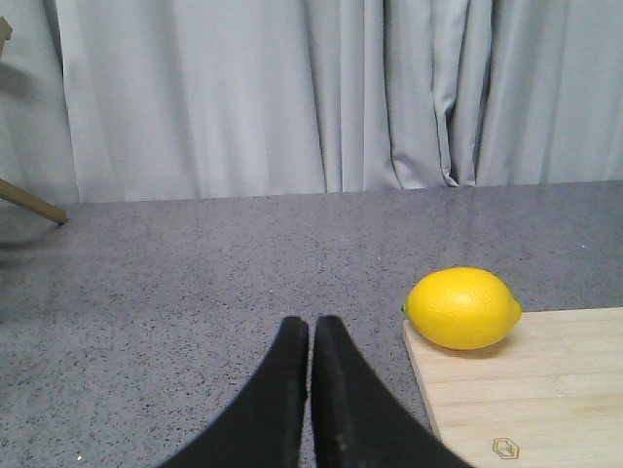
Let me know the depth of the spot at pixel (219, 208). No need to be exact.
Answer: ~28 in
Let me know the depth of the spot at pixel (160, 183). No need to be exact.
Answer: ~29 in
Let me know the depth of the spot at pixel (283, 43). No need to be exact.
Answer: ~26 in
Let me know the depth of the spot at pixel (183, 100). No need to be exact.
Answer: ~27 in
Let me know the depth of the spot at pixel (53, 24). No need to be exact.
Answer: ~25 in
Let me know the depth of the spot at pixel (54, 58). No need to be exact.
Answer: ~26 in
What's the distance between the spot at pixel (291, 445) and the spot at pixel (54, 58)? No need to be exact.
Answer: ~28 in
